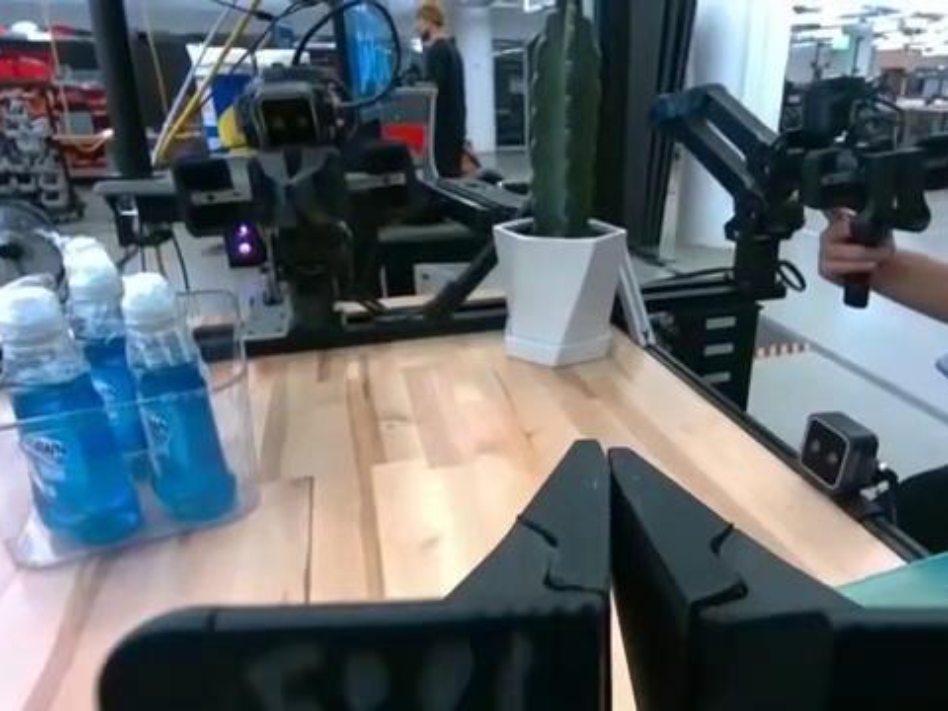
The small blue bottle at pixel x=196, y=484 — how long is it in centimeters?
approximately 16.4 centimetres
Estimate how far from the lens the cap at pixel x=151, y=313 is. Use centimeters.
approximately 39.1 centimetres
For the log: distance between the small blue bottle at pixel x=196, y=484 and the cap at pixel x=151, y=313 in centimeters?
approximately 11.5 centimetres
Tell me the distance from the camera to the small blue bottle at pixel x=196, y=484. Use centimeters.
approximately 41.8 centimetres
